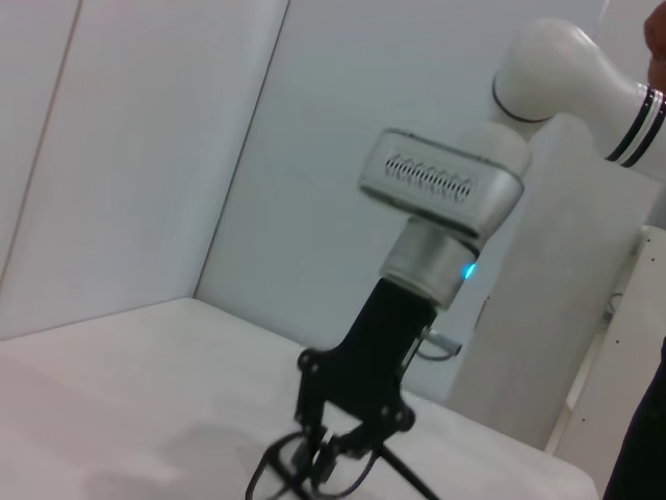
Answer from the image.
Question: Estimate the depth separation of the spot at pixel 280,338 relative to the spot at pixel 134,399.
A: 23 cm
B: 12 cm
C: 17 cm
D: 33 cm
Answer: D

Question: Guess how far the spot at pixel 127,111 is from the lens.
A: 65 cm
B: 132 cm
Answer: A

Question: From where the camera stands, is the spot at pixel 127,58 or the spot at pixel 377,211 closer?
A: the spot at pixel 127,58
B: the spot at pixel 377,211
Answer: A

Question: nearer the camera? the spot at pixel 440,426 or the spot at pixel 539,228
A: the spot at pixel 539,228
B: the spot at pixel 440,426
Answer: B

